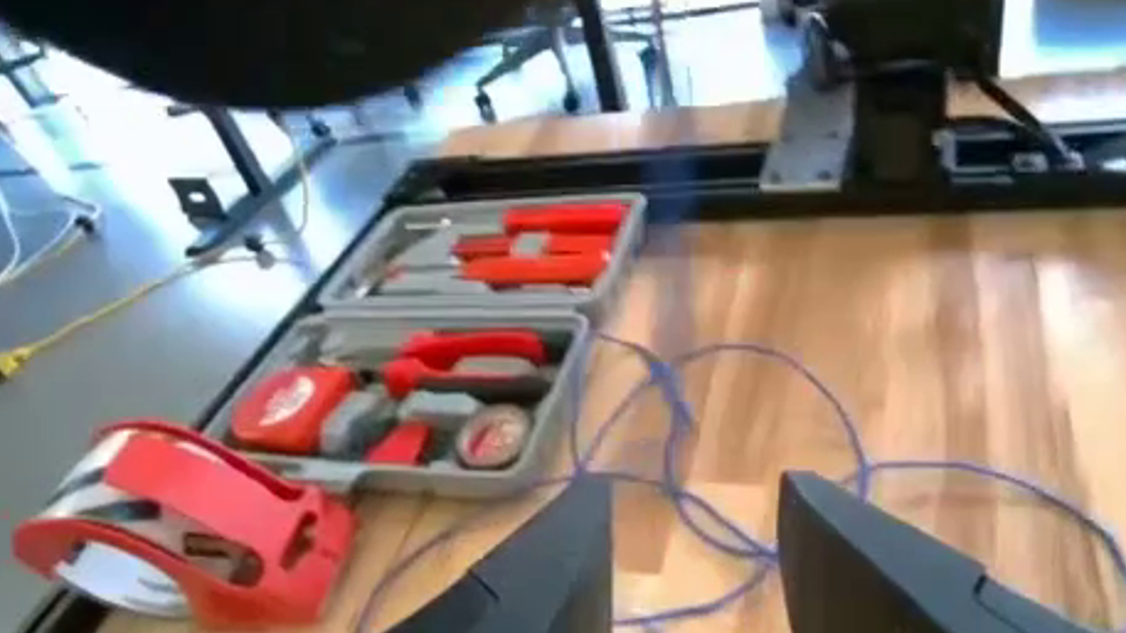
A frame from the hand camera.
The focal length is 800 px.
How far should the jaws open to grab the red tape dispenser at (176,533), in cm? roughly 12 cm
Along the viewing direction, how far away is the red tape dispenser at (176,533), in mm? The depth is 343 mm.
